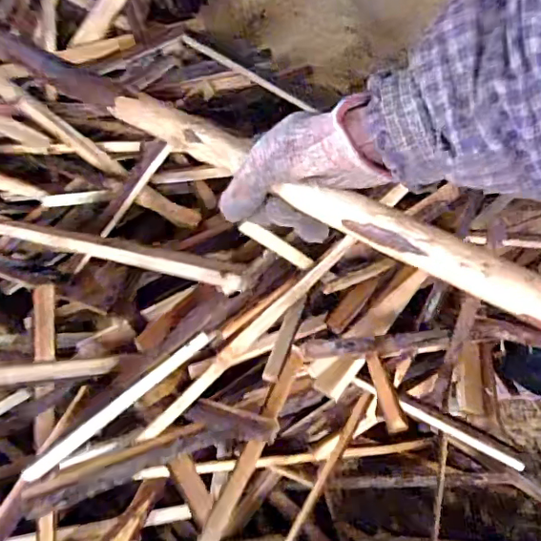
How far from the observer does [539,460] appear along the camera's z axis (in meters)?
0.800

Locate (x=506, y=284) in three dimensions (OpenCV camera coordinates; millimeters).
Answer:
(135, 9, 289)

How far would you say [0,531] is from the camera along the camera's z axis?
77.1cm

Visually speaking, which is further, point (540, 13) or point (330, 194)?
point (330, 194)

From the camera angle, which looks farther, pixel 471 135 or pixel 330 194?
pixel 330 194

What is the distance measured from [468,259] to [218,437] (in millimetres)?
499

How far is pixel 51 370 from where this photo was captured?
0.711m

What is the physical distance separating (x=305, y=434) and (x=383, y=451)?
5.80 inches

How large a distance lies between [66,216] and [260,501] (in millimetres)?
564

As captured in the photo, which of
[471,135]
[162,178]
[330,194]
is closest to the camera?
[471,135]

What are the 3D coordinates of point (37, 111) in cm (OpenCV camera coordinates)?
(-35.4, -24.0, 92.3)

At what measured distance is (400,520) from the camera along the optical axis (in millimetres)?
825

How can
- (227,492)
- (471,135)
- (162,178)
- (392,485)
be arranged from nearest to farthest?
1. (471,135)
2. (227,492)
3. (392,485)
4. (162,178)

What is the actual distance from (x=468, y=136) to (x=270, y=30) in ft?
2.856

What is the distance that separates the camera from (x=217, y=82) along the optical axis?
96.6 centimetres

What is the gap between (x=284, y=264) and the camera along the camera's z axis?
66.3 centimetres

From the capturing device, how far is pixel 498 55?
27.3 cm

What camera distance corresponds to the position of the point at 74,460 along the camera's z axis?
2.207 feet

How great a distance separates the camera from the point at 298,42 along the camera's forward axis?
1.056 meters

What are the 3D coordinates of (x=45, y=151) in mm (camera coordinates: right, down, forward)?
(-358, -187, 958)

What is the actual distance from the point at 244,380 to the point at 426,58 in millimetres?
534

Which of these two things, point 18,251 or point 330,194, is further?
point 18,251

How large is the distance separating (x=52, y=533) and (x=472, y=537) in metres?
0.638
